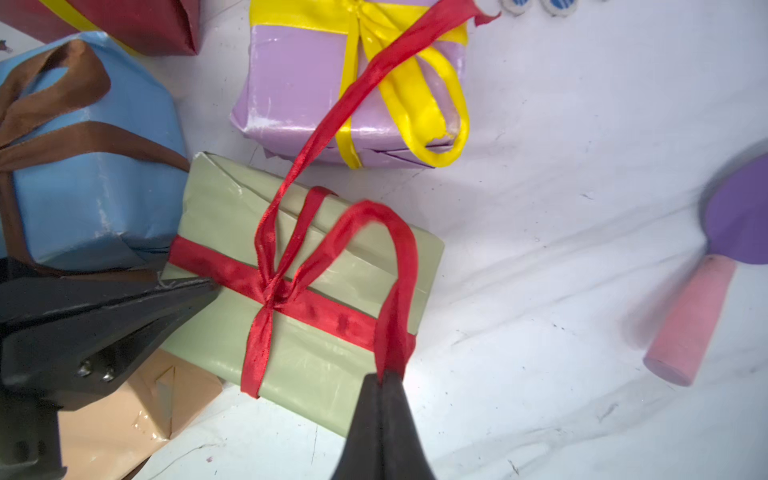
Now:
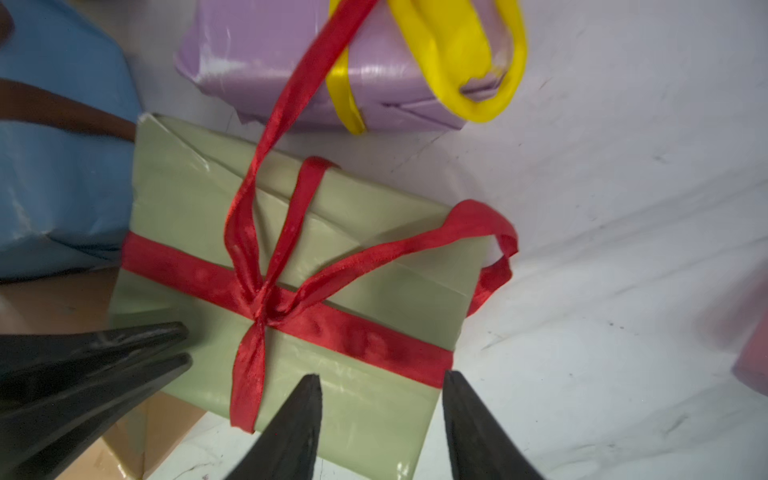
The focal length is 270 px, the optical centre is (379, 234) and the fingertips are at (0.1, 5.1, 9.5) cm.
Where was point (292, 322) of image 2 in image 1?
[294, 307]
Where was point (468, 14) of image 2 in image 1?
[429, 100]
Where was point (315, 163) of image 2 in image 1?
[318, 191]
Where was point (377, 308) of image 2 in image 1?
[360, 300]
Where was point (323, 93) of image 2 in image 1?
[332, 142]
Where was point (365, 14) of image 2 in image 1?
[364, 96]
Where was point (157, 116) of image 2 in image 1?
[207, 154]
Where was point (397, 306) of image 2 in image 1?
[375, 299]
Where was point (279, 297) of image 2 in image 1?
[284, 287]
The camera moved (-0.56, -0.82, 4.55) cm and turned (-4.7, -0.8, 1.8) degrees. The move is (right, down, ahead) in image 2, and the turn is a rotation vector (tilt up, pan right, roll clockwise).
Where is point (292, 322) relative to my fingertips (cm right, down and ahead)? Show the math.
Same point in image 1: (294, 307)
Lens distortion: small
With the camera's turn undone = (294, 307) rotated by (4.7, 0.8, -1.8) degrees = (302, 286)
Parallax in y = 286 - 322 = -36 px
Pixels from centre = 286 - 234 = 52 px
Depth = (focal length × move down - pixels from centre × move ahead) / parallax = (270 × (-0.82) - 52 × 4.55) / (-36) = (-221.4 - 236.6) / (-36) = -458 / (-36) = 12.7 cm
Right of the camera ≈ -4.1 cm
Down from the camera ≈ 3.9 cm
Offset = (right, down, depth) - fingertips = (-4.1, 3.9, 12.7) - (0.1, 5.1, 9.5) = (-4.2, -1.2, 3.2) cm
Between the fingers? no
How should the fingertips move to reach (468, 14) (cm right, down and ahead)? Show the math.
Same point in image 1: (429, 100)
Lens distortion: small
With the camera's turn undone = (429, 100) rotated by (4.7, 0.8, -1.8) degrees = (431, 69)
Parallax in y = 69 - 14 = 55 px
Pixels from centre = 69 - 234 = -165 px
Depth = (focal length × move down - pixels from centre × move ahead) / parallax = (270 × (-0.82) - (-165) × 4.55) / 55 = (-221.4 - (-750.75)) / 55 = 529.35 / 55 = 9.6 cm
Right of the camera ≈ 3.2 cm
Down from the camera ≈ -7.3 cm
Offset = (right, down, depth) - fingertips = (3.2, -7.3, 9.6) - (0.1, 5.1, 9.5) = (3.1, -12.4, 0.1) cm
Between the fingers? no
